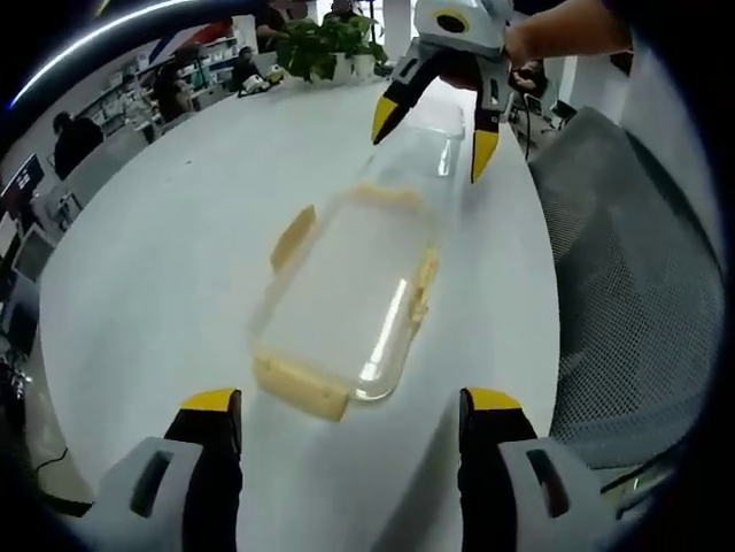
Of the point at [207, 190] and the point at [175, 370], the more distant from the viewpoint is the point at [207, 190].
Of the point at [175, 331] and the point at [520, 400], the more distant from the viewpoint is the point at [175, 331].
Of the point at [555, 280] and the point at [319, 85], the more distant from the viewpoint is the point at [319, 85].
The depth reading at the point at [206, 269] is 199 millimeters.
